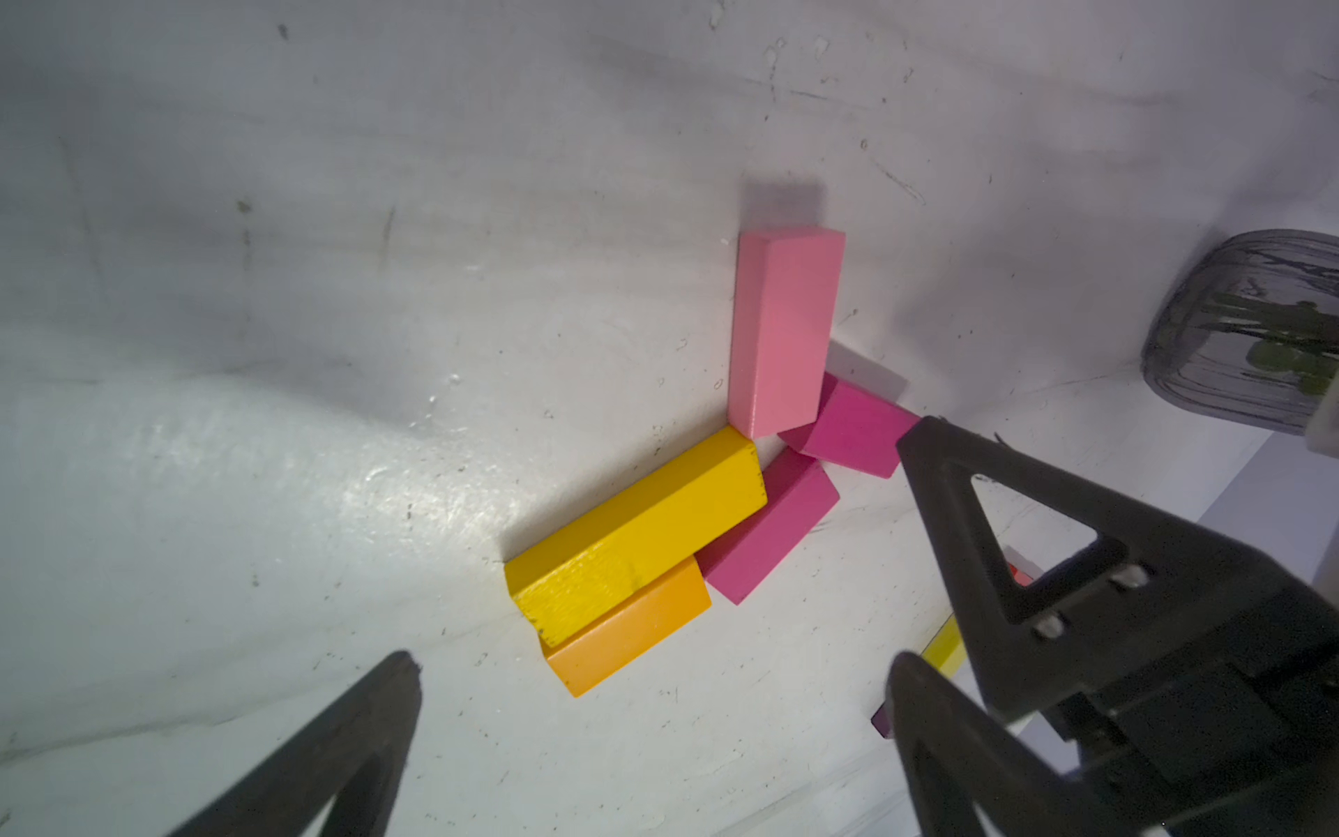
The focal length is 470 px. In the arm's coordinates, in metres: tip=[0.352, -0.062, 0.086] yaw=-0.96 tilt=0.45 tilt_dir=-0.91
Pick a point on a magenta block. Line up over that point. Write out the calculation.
Magenta block: at (746, 553)
Spot straight below the gripper: (568, 493)
Error right in the image ~ 0.062 m
Error up in the image ~ -0.036 m
Image right, in the arm's axes = (cos(yaw), sin(yaw)) = (cos(-0.96), sin(-0.96)) = (0.574, -0.819)
Image up, in the arm's axes = (-sin(yaw), cos(yaw)) = (0.819, 0.574)
Move = error right * image right + error up * image up = 0.062 * (0.574, -0.819) + (-0.036) * (0.819, 0.574) = (0.006, -0.071) m
New position = tip + move = (0.352, -0.062) + (0.006, -0.071) = (0.358, -0.133) m
Distance to move = sqrt(0.006**2 + (-0.071)**2) = 0.071 m
Already lined up (within 0.02 m)? 0.071 >= 0.02, so no
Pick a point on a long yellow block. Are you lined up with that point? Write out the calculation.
Long yellow block: at (634, 536)
Spot straight below the gripper: (568, 493)
Error right in the image ~ 0.017 m
Error up in the image ~ -0.012 m
Image right, in the arm's axes = (cos(yaw), sin(yaw)) = (cos(-0.96), sin(-0.96)) = (0.574, -0.819)
Image up, in the arm's axes = (-sin(yaw), cos(yaw)) = (0.819, 0.574)
Move = error right * image right + error up * image up = 0.017 * (0.574, -0.819) + (-0.012) * (0.819, 0.574) = (0.000, -0.021) m
New position = tip + move = (0.352, -0.062) + (0.000, -0.021) = (0.352, -0.083) m
Distance to move = sqrt(0.000**2 + (-0.021)**2) = 0.021 m
Lined up (within 0.02 m)? 0.021 >= 0.02, so no
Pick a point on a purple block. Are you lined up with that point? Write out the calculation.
Purple block: at (858, 428)
Spot straight below the gripper: (568, 493)
Error right in the image ~ 0.107 m
Error up in the image ~ 0.005 m
Image right, in the arm's axes = (cos(yaw), sin(yaw)) = (cos(-0.96), sin(-0.96)) = (0.574, -0.819)
Image up, in the arm's axes = (-sin(yaw), cos(yaw)) = (0.819, 0.574)
Move = error right * image right + error up * image up = 0.107 * (0.574, -0.819) + 0.005 * (0.819, 0.574) = (0.066, -0.085) m
New position = tip + move = (0.352, -0.062) + (0.066, -0.085) = (0.418, -0.147) m
Distance to move = sqrt(0.066**2 + (-0.085)**2) = 0.108 m
Lined up (within 0.02 m)? 0.108 >= 0.02, so no
